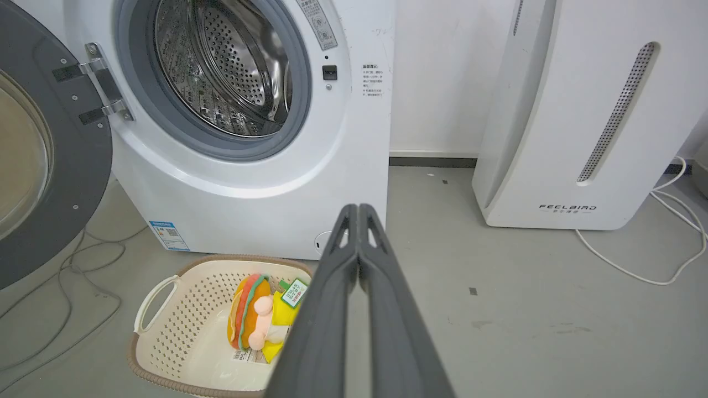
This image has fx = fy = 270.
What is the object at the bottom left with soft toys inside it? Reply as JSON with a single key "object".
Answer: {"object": "basket"}
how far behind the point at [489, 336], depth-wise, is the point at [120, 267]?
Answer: Approximately 196 mm
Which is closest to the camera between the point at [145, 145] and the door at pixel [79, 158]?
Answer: The door at pixel [79, 158]
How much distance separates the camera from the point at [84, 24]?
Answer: Approximately 424 mm
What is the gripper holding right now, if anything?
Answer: Nothing
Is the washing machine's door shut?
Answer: No, the door is swung wide open.
